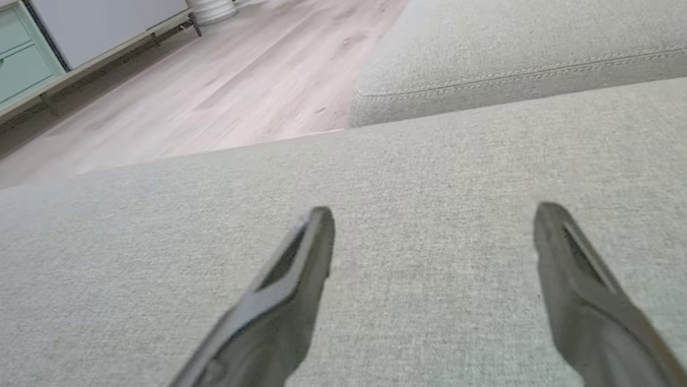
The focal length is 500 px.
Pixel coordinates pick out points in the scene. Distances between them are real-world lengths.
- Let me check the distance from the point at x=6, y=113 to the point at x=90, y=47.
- 44 cm
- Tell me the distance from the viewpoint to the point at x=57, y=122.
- 231 cm
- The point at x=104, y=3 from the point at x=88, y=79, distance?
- 57 cm
